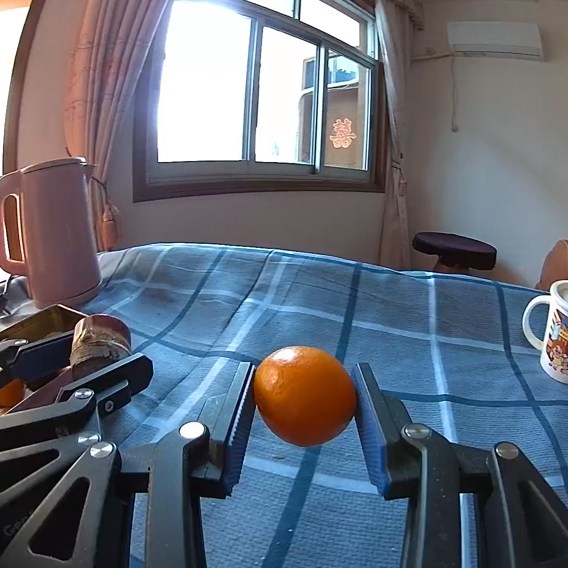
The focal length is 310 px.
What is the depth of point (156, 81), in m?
0.93
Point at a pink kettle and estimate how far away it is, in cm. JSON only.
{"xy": [55, 224], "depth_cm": 34.8}
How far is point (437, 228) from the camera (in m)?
2.32
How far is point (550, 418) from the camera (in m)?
0.20
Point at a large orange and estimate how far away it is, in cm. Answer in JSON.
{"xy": [304, 390], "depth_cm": 9.6}
